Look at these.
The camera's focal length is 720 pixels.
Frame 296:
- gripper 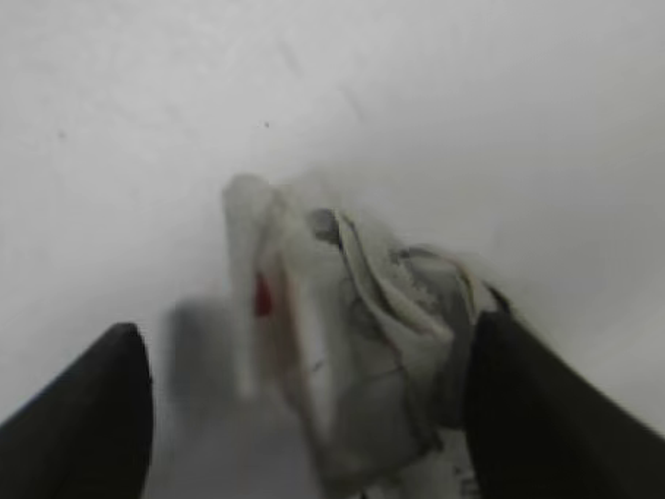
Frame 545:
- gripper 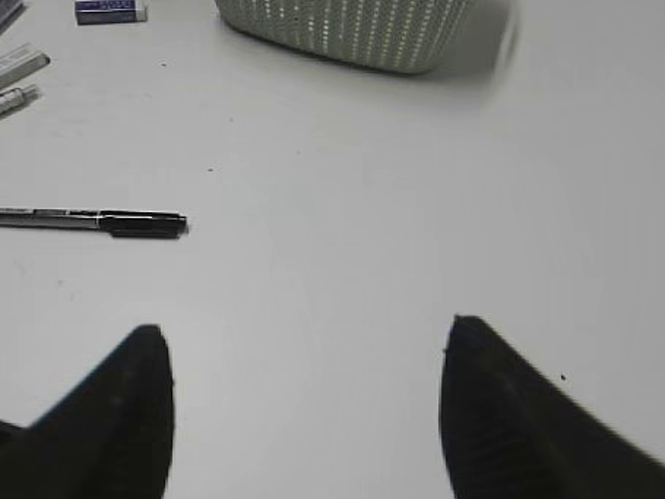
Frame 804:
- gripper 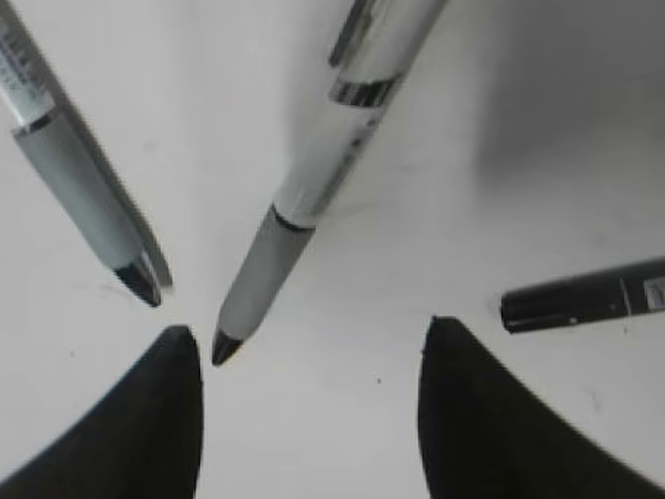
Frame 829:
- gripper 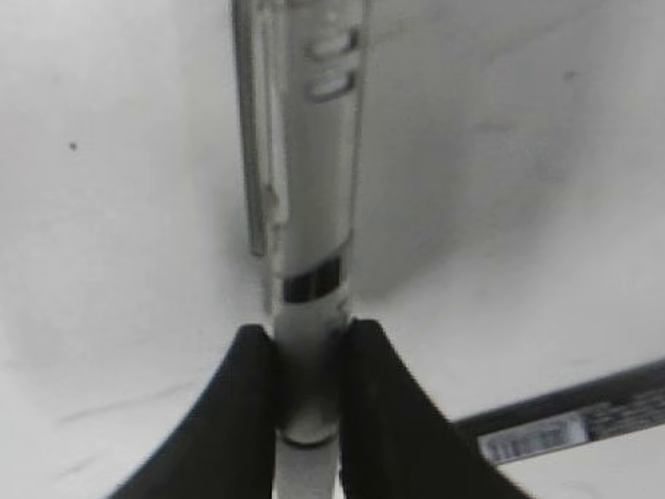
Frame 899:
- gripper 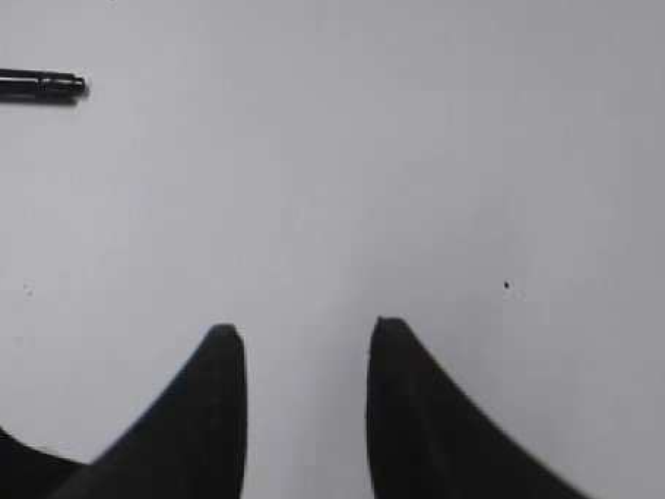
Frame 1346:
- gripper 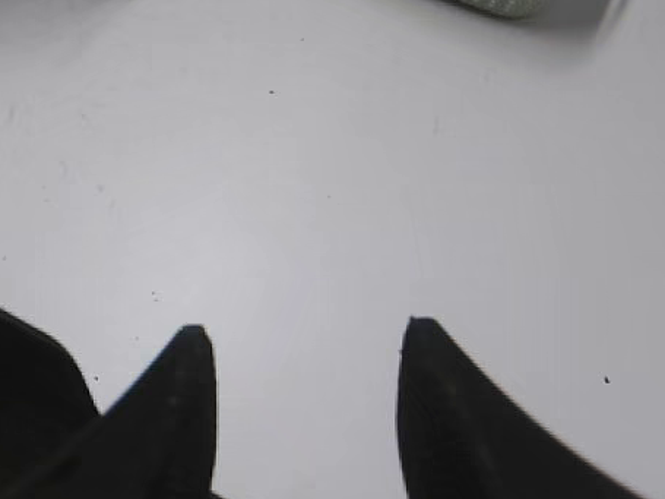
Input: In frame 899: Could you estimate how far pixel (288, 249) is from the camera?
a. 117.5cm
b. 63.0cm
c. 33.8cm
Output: c. 33.8cm
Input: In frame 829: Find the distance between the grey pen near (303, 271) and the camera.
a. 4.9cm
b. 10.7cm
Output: b. 10.7cm
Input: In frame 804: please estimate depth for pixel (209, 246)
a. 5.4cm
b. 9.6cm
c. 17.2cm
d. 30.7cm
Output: c. 17.2cm
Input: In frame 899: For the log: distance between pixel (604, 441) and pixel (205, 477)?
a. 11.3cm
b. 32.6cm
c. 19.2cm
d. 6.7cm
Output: b. 32.6cm
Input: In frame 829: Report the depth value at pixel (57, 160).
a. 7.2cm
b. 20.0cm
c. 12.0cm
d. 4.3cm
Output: c. 12.0cm
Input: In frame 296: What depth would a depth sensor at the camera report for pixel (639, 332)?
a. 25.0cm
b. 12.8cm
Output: b. 12.8cm
